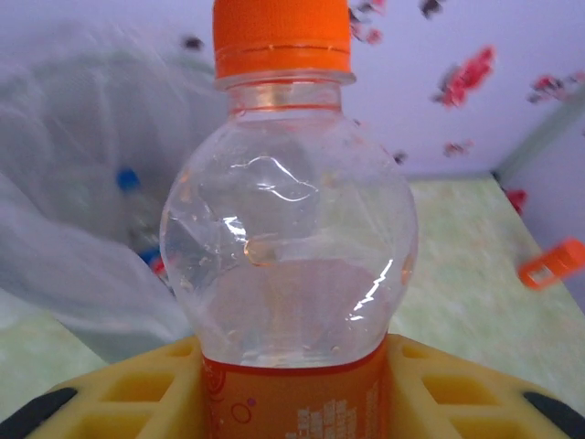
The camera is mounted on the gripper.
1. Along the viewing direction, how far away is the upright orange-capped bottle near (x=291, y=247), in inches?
3 inches
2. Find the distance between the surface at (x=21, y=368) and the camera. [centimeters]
41 centimeters
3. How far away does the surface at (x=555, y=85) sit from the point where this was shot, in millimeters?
674 millimeters
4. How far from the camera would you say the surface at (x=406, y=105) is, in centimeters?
63 centimeters
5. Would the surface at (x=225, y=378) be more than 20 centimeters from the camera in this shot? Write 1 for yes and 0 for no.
0
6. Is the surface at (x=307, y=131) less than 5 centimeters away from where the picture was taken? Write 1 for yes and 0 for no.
0
